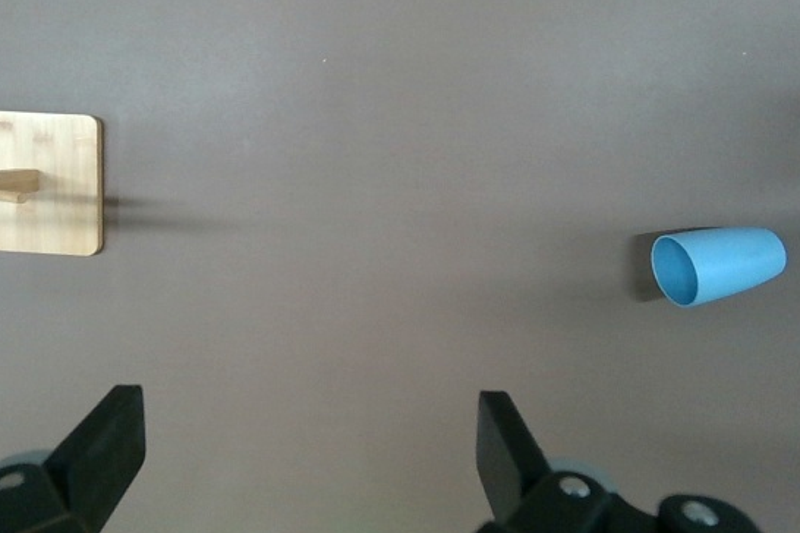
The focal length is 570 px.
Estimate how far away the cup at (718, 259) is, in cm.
59.5
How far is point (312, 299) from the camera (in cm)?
65.7
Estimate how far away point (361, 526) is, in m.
0.69
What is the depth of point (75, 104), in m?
0.64
